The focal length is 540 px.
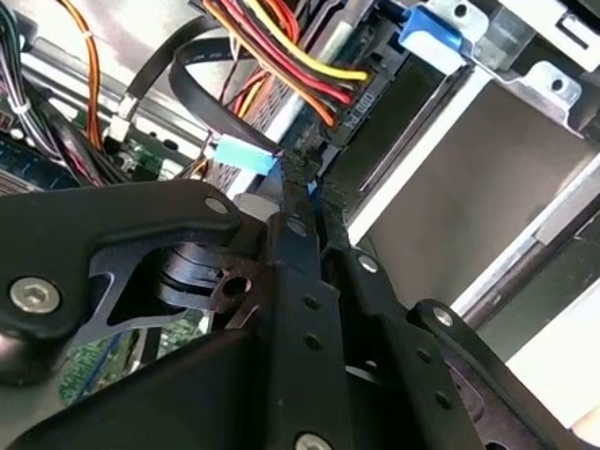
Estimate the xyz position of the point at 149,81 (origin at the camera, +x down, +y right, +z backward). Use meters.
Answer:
(-0.065, -0.068, -0.239)

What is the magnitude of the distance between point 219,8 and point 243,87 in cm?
7.7

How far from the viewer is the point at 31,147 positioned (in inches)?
11.21

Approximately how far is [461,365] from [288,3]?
0.642 ft

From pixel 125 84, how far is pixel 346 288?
0.23m

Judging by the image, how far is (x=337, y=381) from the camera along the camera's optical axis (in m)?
0.08

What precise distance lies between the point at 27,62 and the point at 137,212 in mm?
234

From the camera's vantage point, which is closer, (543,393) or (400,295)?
(400,295)

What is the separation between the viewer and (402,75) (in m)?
0.15

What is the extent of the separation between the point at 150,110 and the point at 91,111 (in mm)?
51

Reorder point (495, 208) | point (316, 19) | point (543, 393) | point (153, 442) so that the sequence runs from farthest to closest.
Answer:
point (543, 393) → point (495, 208) → point (316, 19) → point (153, 442)

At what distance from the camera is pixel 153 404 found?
0.07 meters

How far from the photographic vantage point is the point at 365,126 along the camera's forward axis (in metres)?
0.16

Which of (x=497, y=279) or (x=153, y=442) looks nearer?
(x=153, y=442)

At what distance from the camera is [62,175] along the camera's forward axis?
11.47 inches

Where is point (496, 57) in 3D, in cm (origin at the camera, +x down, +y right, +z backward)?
(-4.6, 5.4, -15.3)

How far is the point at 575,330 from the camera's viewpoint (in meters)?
0.41

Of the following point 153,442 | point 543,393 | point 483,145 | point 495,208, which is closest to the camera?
point 153,442

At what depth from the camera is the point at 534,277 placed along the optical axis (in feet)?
0.54

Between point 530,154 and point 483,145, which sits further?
point 483,145

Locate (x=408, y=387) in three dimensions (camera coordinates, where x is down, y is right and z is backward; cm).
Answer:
(2.5, 1.7, -8.4)

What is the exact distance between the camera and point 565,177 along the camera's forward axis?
0.19 m

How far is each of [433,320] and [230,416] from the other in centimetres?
5.7
